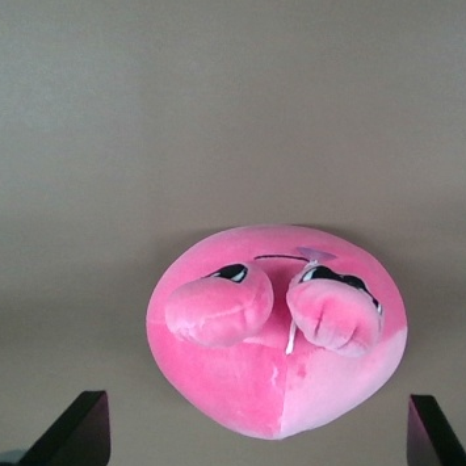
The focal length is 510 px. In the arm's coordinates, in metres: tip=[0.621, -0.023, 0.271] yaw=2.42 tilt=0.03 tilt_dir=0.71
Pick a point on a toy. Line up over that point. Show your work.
Toy: at (277, 324)
Where the gripper would land: (277, 295)
Offset right in the image ≈ 0.000 m
Offset up in the image ≈ -0.017 m
Image right, in the arm's axes = (cos(yaw), sin(yaw)) = (cos(2.42), sin(2.42)) = (-0.751, 0.661)
Image up, in the arm's axes = (-sin(yaw), cos(yaw)) = (-0.661, -0.751)
Move = offset right · image right + offset up · image up = 0.000 · (-0.751, 0.661) + (-0.017) · (-0.661, -0.751) = (0.011, 0.013) m
Target = tip + move = (0.621, -0.023) + (0.011, 0.013) = (0.632, -0.010) m
Distance to move = √(0.011² + 0.013²) = 0.017 m
Already lined up (within 0.02 m)? 0.017 < 0.02, so yes
